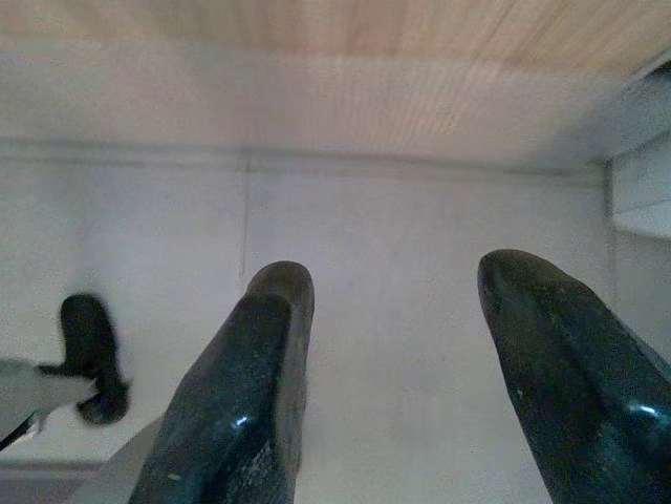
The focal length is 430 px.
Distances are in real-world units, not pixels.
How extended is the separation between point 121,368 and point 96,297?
11.1 cm

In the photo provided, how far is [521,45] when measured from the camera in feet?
1.17

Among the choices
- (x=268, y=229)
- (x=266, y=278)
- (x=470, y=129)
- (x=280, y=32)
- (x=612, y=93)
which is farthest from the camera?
(x=268, y=229)

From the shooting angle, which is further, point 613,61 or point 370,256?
point 370,256

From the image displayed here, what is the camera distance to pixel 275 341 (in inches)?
2.52

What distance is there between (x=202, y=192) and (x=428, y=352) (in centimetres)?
42.7

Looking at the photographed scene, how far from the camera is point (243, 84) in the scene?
43.8 centimetres

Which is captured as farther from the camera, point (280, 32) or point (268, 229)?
point (268, 229)

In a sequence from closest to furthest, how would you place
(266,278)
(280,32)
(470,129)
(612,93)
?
(266,278), (280,32), (612,93), (470,129)

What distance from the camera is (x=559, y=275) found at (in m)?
0.08

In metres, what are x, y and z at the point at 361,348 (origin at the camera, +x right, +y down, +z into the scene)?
(0.035, 0.159, 0.636)

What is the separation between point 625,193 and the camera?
0.61 metres

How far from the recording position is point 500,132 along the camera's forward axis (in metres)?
0.52

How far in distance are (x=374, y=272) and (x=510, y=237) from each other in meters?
0.22

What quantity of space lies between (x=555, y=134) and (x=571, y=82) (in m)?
0.13

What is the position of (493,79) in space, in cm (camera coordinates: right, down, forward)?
(15.1, -16.0, 40.7)

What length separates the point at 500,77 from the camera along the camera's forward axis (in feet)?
1.32

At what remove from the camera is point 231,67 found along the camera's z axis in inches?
16.18

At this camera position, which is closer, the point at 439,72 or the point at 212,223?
the point at 439,72

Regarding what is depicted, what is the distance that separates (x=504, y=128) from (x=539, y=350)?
497mm

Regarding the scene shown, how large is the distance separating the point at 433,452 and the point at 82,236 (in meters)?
0.63

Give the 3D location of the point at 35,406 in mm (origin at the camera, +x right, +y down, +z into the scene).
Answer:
(-331, 179, 451)

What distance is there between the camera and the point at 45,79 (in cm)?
45.0
